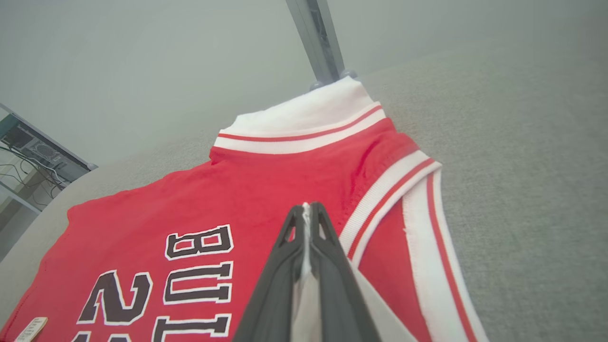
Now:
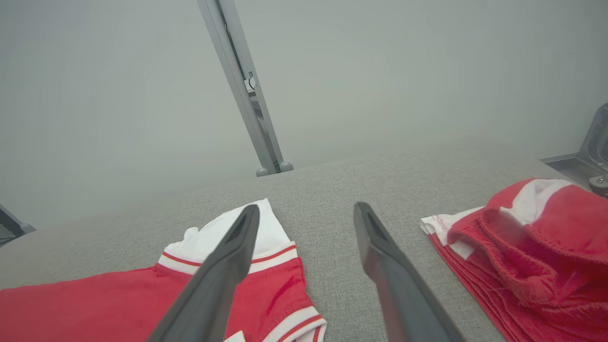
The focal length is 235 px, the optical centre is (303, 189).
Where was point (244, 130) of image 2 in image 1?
[294, 26]
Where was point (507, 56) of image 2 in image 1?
out of view
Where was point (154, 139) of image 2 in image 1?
[188, 56]
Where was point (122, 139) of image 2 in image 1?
[155, 61]
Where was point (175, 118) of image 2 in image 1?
[206, 21]
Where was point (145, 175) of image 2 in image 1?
[188, 103]
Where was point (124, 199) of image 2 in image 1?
[174, 132]
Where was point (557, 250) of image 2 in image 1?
out of view
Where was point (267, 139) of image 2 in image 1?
[325, 38]
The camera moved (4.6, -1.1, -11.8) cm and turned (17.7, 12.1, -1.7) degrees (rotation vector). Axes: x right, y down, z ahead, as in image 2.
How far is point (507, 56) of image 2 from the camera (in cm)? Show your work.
Same point in image 1: out of view, so can't triangulate
Estimated depth ≈ 55.3 cm
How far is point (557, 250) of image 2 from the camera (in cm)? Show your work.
Same point in image 1: out of view, so can't triangulate
Estimated depth ≈ 15.1 cm
